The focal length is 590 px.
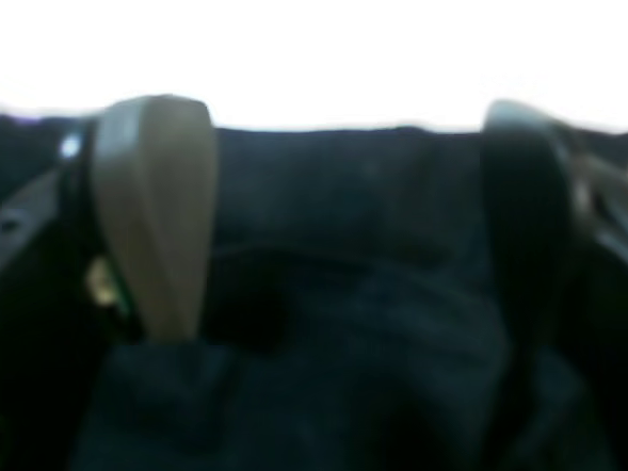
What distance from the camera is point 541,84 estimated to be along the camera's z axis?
0.622 ft

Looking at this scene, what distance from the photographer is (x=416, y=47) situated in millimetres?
202

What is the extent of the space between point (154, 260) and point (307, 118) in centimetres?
12.4

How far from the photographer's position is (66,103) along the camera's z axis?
0.730 feet

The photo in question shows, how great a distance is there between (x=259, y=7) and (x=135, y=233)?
0.521 feet

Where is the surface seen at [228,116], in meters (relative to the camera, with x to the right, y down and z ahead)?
(-0.030, -0.043, 0.209)

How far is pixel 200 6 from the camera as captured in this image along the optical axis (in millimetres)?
224

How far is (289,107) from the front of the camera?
0.20 meters

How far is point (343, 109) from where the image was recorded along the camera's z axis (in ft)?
0.66

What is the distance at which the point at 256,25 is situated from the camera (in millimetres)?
217

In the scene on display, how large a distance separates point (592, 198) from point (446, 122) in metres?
0.12

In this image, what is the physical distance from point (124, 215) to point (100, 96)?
15.4 centimetres

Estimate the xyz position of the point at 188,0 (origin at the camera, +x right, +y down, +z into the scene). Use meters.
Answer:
(-0.049, -0.093, 0.226)

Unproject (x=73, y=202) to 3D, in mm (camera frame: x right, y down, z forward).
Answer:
(-33, -5, 83)

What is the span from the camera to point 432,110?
0.639 ft

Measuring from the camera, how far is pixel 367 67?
0.668 feet
